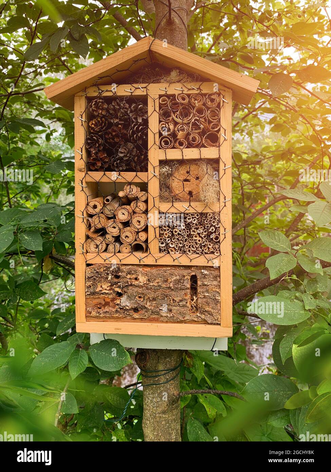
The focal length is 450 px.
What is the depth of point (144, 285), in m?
0.767
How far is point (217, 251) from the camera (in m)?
0.759
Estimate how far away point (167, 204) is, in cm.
76.8
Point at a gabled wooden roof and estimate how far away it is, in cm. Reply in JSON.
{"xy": [137, 61], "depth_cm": 77.6}
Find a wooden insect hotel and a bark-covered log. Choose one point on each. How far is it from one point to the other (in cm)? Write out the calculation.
Wooden insect hotel: pixel (154, 191), depth: about 76.3 cm
Bark-covered log: pixel (154, 293), depth: about 76.4 cm
Gap across the image: about 17.2 cm
Depth gap = 76.4 - 76.3 = 0.1 cm
Distance = sqrt(gap across the image^2 + depth gap^2) = sqrt(17.2^2 + 0.1^2) = 17.2 cm
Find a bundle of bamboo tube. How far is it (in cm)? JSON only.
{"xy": [118, 222], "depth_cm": 78.0}
